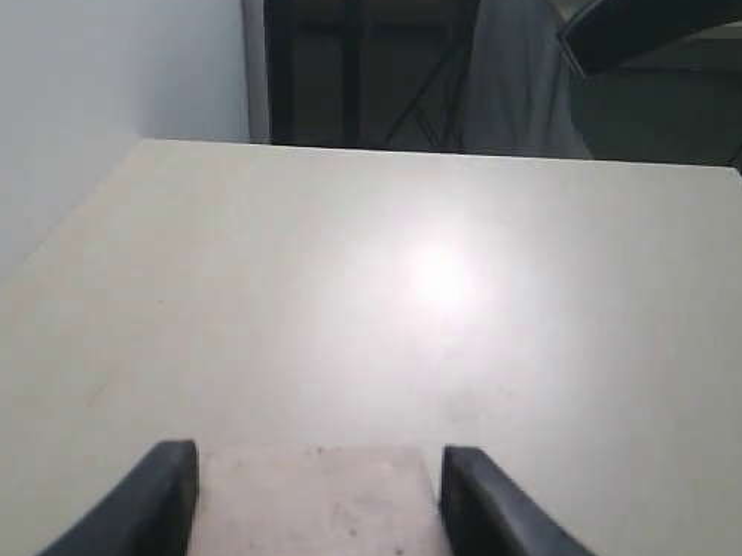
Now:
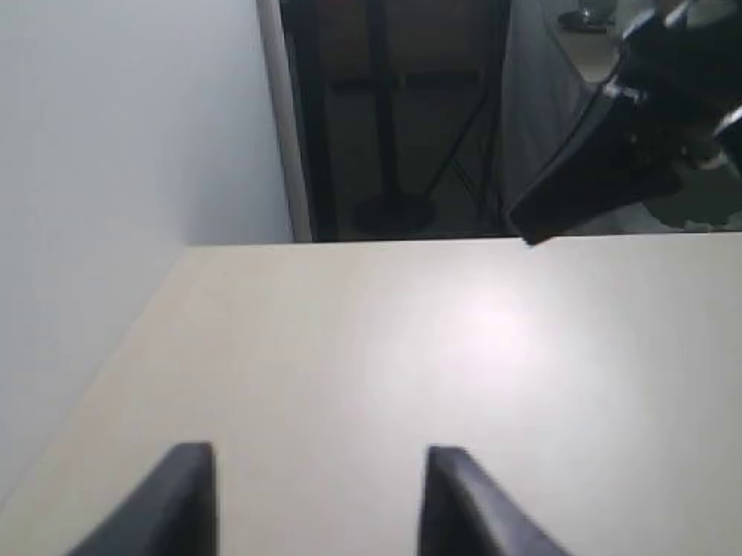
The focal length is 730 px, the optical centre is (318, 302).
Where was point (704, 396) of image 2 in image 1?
[687, 318]
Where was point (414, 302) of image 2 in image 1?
[385, 212]
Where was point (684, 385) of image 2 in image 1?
[668, 307]
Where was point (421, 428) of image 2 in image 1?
[390, 334]
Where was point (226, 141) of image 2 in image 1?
[189, 35]
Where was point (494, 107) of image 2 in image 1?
[463, 55]
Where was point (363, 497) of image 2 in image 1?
[326, 396]
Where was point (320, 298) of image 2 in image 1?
[284, 200]
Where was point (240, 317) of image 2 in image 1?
[195, 213]
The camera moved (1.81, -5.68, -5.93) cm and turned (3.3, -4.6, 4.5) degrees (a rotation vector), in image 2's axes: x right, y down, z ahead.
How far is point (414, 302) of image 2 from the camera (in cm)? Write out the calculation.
Match in image 1: (385, 212)
Lens distortion: small
Without the rotation = (385, 212) rotated by (-3.3, 4.6, -4.5) degrees = (438, 246)
Shift in y = 246 - 302 = -56 px
Pixels from centre = 246 - 302 = -56 px
Depth = (focal length × move down - pixels from centre × move ahead) / shift = (730 × (-5.68) - (-56) × (-5.93)) / (-56) = (-4146.4 - 332.08) / (-56) = -4478.48 / (-56) = 80.0 cm
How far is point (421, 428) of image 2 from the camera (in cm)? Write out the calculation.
Match in image 1: (390, 334)
Lens distortion: small
Without the rotation = (390, 334) rotated by (-3.3, 4.6, -4.5) degrees = (454, 369)
Shift in y = 369 - 428 = -59 px
Pixels from centre = 369 - 302 = 67 px
Depth = (focal length × move down - pixels from centre × move ahead) / shift = (730 × (-5.68) - 67 × (-5.93)) / (-59) = (-4146.4 - (-397.31)) / (-59) = -3749.09 / (-59) = 63.5 cm
